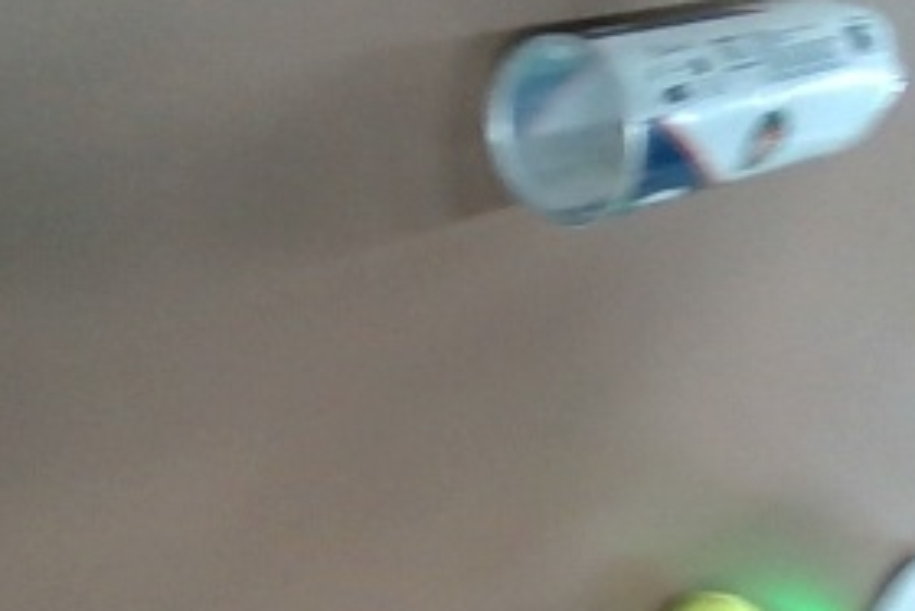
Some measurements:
Question: I'm curious how wide the can is. In inches, please. Write numbers in words.
Answer: three inches

Question: Looking at this photo, what's the depth of the can (inches)? Write numbers in words.
Answer: nineteen inches

